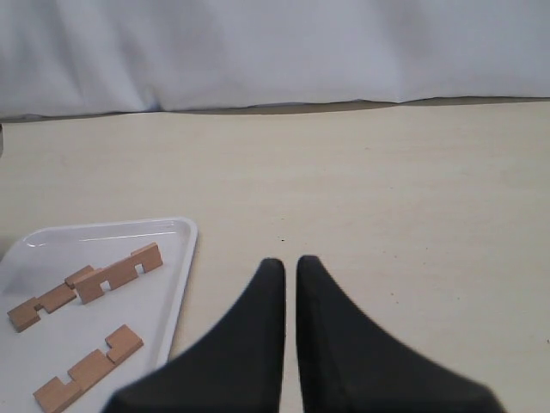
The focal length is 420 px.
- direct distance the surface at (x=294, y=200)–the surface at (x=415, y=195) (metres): 0.130
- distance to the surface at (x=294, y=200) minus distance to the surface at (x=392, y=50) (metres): -0.144
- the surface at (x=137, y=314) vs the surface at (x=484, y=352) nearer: surface at (x=484, y=352)
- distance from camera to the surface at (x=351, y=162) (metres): 0.525
